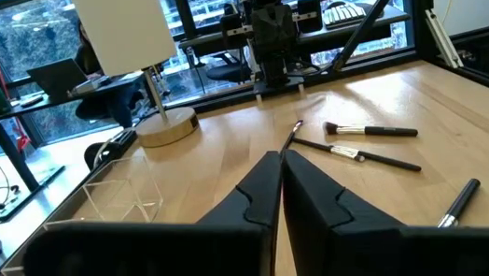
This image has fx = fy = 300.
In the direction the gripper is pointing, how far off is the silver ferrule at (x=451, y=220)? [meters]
Around 0.133 m.

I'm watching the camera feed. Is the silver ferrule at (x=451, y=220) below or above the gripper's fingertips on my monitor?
Below.

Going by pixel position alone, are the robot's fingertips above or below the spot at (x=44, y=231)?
Above.

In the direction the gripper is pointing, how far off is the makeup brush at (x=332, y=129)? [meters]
Around 0.360 m.

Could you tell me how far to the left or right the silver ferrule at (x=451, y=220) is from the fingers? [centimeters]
17.4 cm right.

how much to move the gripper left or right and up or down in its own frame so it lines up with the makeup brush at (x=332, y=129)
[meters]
0.118 m right, 0.144 m down.

